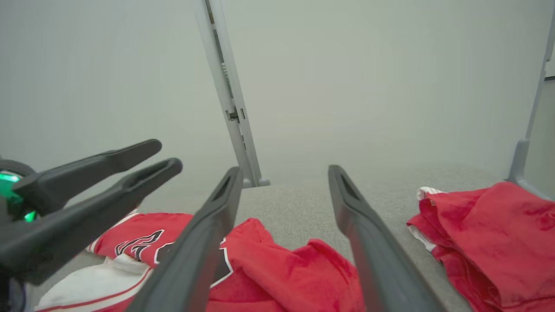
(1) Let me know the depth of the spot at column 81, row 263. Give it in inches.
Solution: 12.9 in
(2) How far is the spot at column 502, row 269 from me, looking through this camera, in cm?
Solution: 18.3 cm
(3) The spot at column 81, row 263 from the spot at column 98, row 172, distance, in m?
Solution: 0.306 m
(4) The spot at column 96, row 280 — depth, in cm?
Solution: 26.0 cm
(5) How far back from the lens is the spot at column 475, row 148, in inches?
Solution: 26.6 in
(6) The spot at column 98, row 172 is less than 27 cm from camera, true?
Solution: Yes
